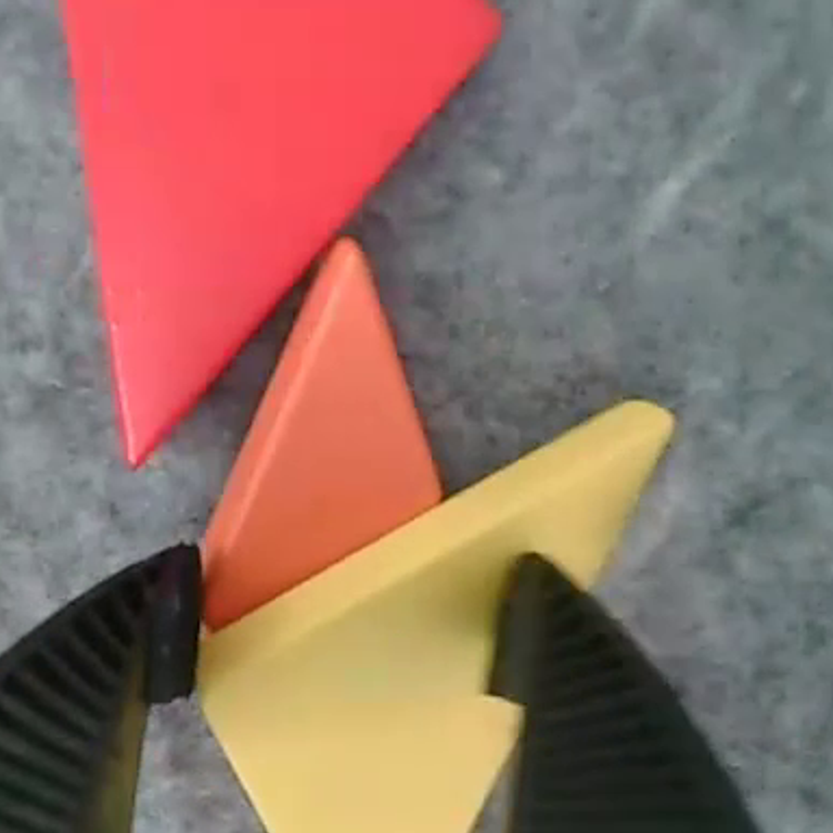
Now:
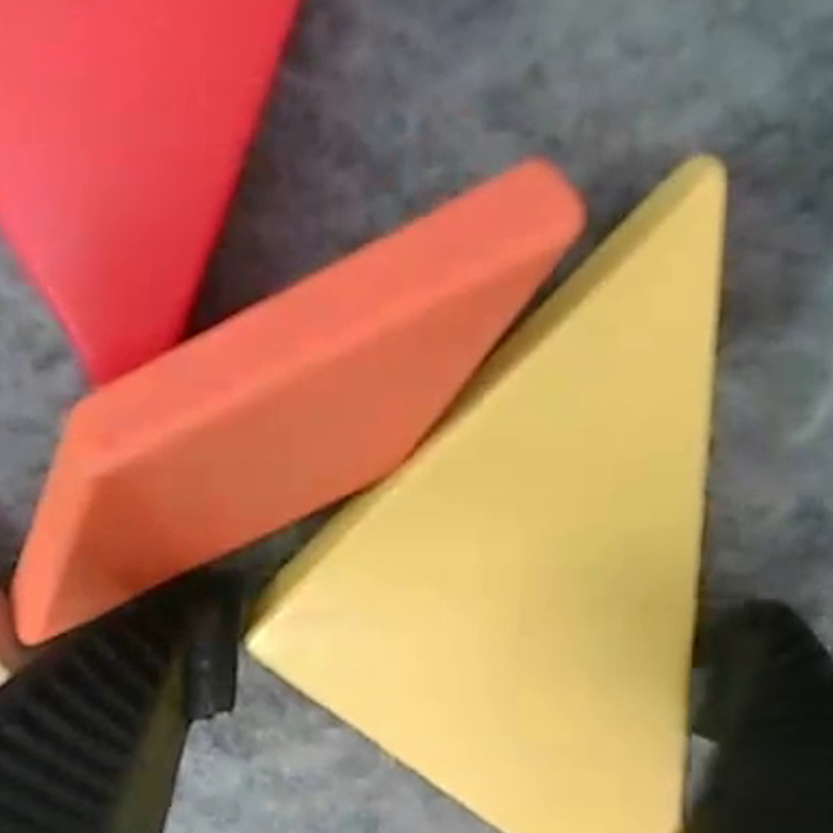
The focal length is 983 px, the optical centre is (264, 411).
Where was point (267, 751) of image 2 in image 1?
hidden
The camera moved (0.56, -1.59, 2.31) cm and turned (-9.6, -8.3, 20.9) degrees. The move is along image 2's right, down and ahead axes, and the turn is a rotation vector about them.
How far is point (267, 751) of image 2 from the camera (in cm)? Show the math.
Same point in image 1: hidden, so can't triangulate
Estimated depth: about 12.8 cm
